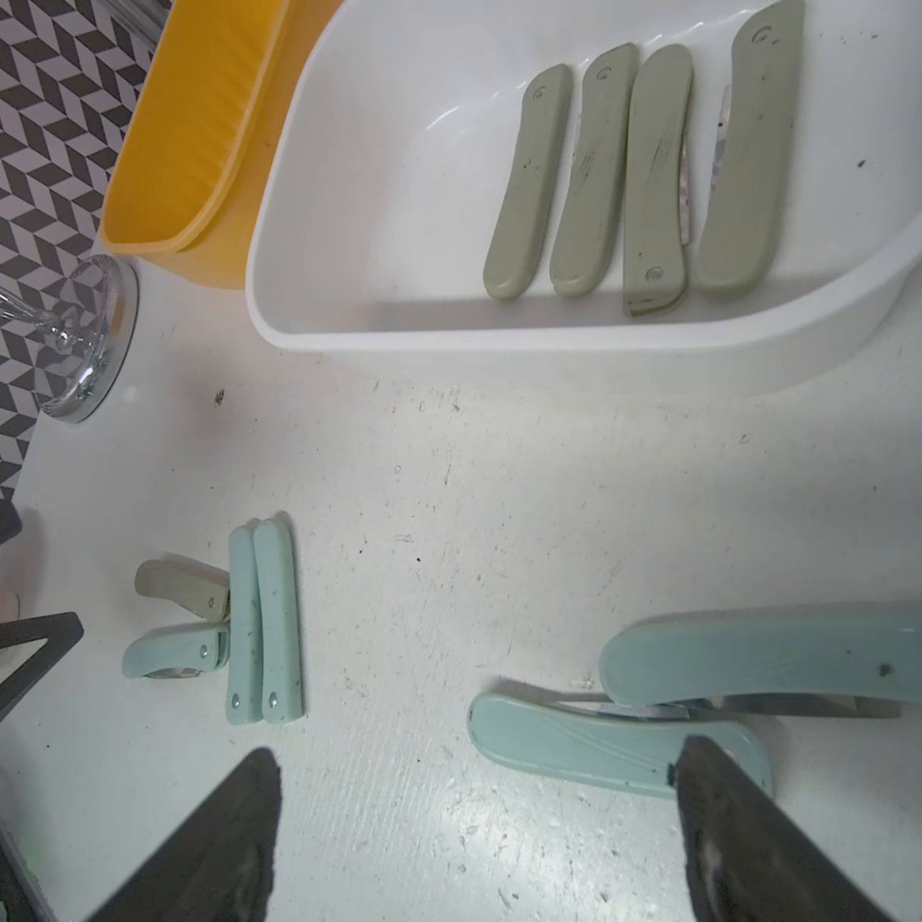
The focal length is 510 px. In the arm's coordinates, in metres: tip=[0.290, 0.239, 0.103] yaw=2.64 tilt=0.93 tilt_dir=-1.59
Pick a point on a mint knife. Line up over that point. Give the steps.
Mint knife: pixel (589, 743)
Going straight down, the gripper lands at: (598, 728)
Gap right in the picture ~ -0.003 m
Gap up in the picture ~ -0.004 m
Picture right, in the arm's axes = (cos(yaw), sin(yaw)) = (cos(2.64), sin(2.64)) = (-0.877, 0.481)
Picture up, in the arm's axes = (-sin(yaw), cos(yaw)) = (-0.481, -0.877)
Move = gap right * picture right + gap up * picture up = -0.003 * (-0.877, 0.481) + (-0.004) * (-0.481, -0.877) = (0.005, 0.002) m
Goal = tip + move = (0.290, 0.239) + (0.005, 0.002) = (0.295, 0.241) m
Length of the move = sqrt(0.005**2 + 0.002**2) = 0.005 m
Lined up already (within 0.02 m)? 0.005 < 0.02, so yes
